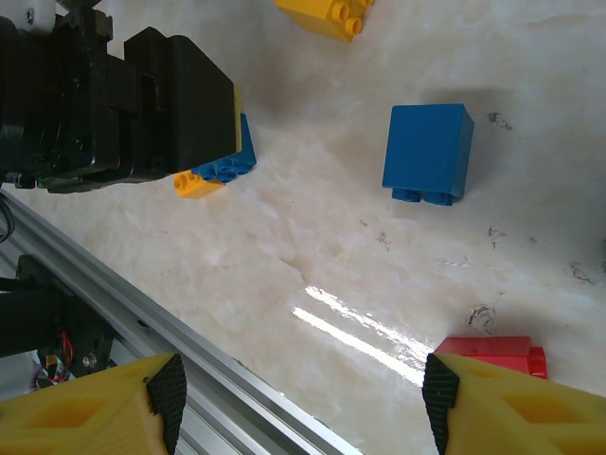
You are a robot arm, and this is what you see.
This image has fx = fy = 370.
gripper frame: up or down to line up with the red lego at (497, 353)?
down

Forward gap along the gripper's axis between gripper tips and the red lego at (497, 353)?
47 millimetres

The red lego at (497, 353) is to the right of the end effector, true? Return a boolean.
true

